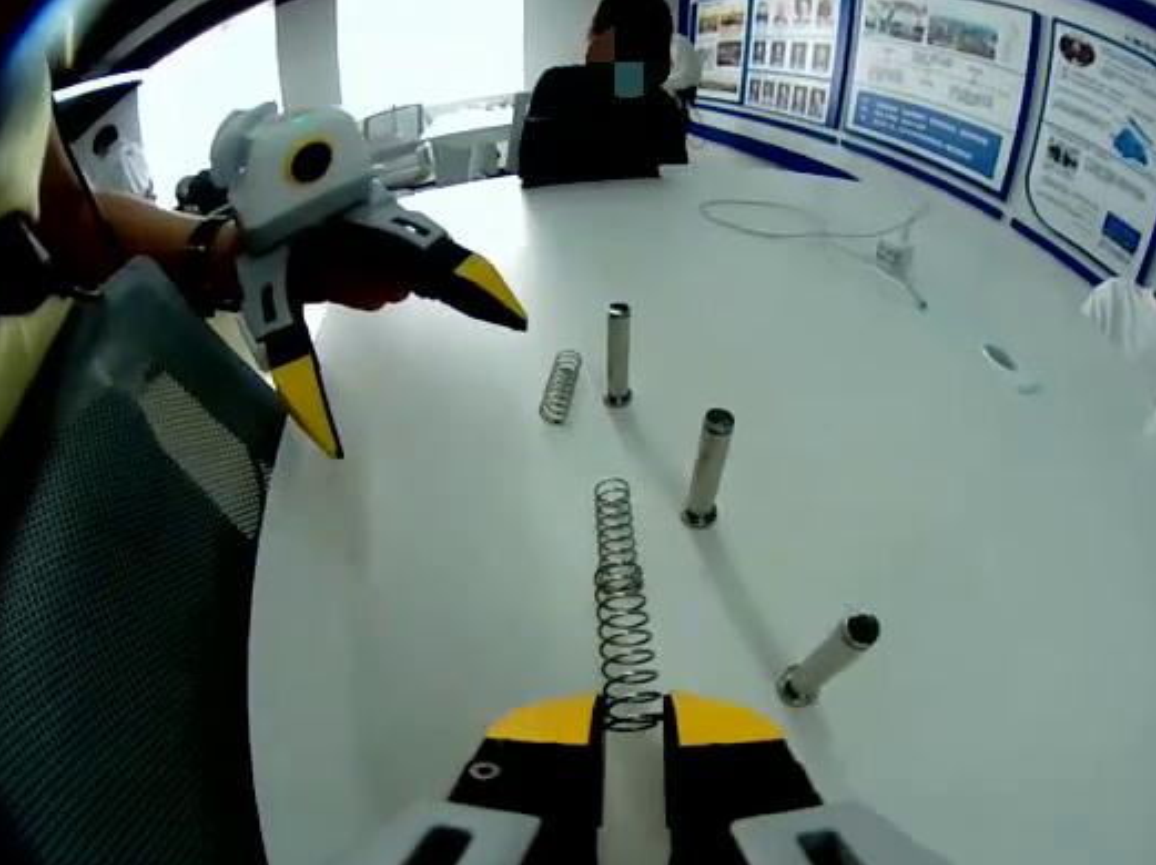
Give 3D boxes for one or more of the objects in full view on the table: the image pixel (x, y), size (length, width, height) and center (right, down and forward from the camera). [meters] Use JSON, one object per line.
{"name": "silver metal pin", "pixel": [799, 686], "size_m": [0.013, 0.011, 0.058], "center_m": [0.076, 0.074, 0.119]}
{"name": "silver metal pin", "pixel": [700, 504], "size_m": [0.014, 0.009, 0.058], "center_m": [0.052, 0.017, 0.181]}

